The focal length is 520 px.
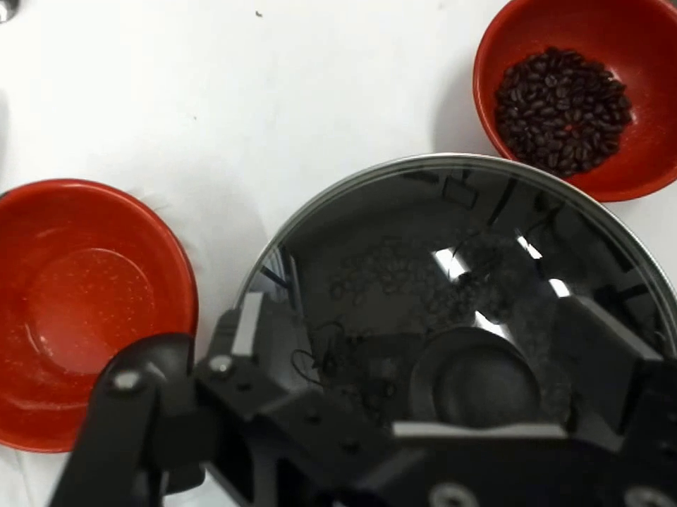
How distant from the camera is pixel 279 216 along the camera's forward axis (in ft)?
1.29

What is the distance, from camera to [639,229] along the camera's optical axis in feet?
1.33

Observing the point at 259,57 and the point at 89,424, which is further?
the point at 259,57

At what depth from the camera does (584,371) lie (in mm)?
146

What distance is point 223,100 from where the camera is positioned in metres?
0.41

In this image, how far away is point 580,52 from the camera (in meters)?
0.41

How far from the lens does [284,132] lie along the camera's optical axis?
15.88 inches

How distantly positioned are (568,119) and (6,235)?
41.1 cm

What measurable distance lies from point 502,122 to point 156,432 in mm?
372

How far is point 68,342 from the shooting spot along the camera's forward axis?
360mm

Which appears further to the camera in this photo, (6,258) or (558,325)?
(6,258)

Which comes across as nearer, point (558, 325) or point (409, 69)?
point (558, 325)

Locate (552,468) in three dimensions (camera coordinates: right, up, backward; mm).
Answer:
(36, -37, -90)

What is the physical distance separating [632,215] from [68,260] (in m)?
0.42

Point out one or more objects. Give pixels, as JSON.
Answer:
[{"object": "knob", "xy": [487, 381]}]

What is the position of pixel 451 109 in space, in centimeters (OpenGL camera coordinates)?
(8.8, 11.3, -41.2)

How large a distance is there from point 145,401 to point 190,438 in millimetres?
16

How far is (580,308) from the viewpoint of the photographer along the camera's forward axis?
0.493 feet
